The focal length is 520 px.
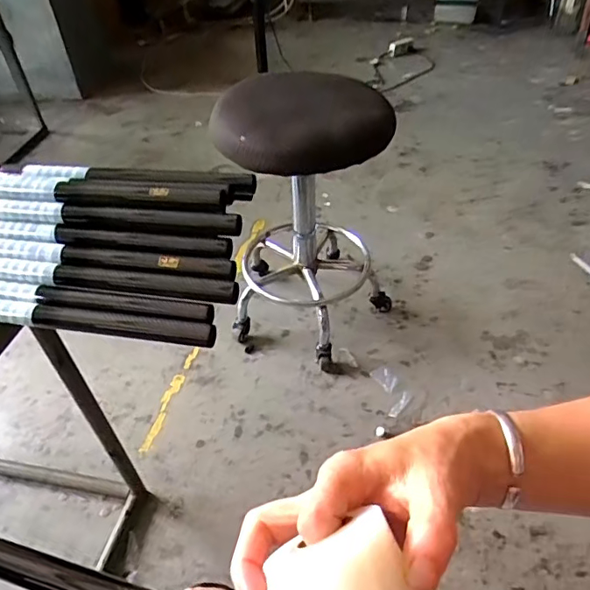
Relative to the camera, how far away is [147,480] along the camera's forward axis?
94.1 cm

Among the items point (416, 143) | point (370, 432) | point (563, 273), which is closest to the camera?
point (370, 432)

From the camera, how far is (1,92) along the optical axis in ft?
6.217

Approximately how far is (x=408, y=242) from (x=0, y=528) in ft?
3.568

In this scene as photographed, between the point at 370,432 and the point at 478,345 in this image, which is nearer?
the point at 370,432

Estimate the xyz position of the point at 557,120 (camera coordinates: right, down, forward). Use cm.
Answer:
(87.5, -58.3, 173.1)

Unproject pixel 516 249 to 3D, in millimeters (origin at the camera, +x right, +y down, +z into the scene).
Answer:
(579, -118, 1353)

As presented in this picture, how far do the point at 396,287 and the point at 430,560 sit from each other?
3.486ft

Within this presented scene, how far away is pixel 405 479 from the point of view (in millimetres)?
272

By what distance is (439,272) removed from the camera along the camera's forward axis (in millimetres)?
1302

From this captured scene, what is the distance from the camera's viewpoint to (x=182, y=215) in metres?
0.518

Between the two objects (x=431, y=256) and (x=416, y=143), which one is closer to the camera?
(x=431, y=256)

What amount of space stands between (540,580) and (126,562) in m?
0.653

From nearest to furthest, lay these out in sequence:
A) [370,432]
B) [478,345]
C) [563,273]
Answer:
[370,432] < [478,345] < [563,273]

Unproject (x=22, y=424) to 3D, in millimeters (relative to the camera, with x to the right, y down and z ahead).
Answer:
(-548, 261, 1043)

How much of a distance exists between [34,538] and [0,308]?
588 mm

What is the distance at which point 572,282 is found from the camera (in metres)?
1.260

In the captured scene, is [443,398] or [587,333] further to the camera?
[587,333]

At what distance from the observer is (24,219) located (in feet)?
1.814

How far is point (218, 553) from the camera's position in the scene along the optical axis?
0.849 meters

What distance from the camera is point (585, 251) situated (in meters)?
1.315

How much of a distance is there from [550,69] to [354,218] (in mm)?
1040

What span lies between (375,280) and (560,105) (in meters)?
1.145
